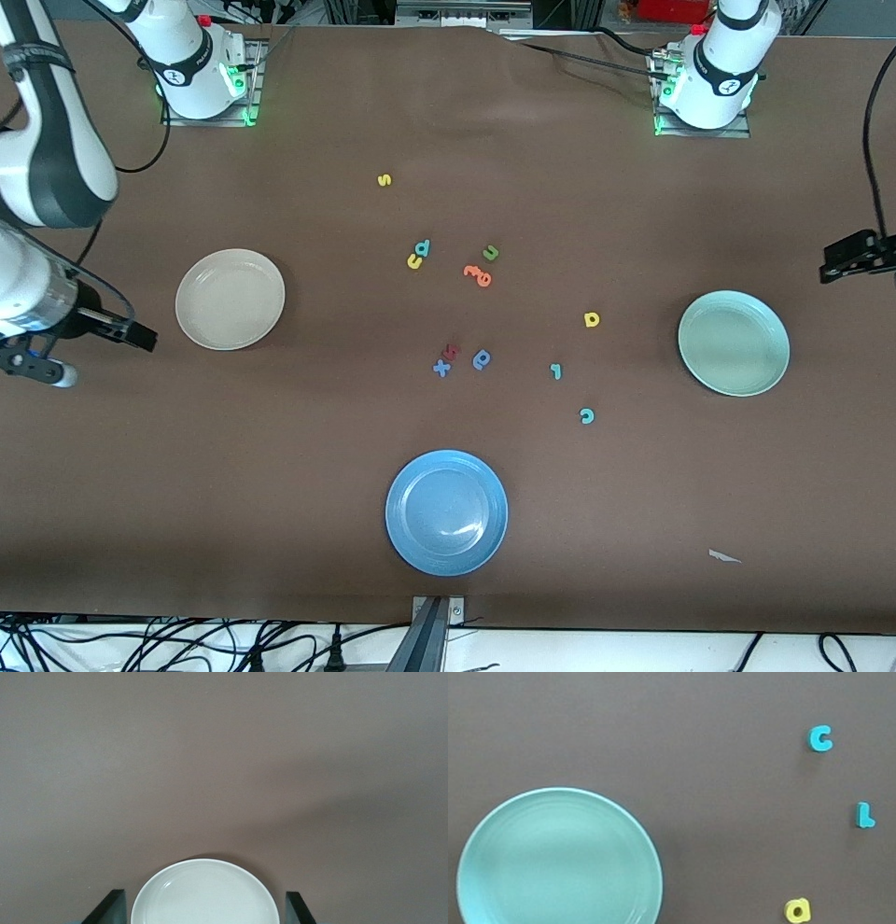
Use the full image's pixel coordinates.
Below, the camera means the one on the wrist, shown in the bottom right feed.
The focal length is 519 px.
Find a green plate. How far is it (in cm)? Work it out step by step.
Location: (559, 884)
Edges: (456, 886), (663, 886)
Span in pixels = 663 − 456 = 207 px
True span ≈ 19.9 cm
Distance = focal length × true span ÷ span in pixels = 519 × 19.9 ÷ 207 = 49.9 cm
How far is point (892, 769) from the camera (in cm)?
52.2
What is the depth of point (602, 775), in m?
0.51
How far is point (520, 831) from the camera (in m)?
0.50
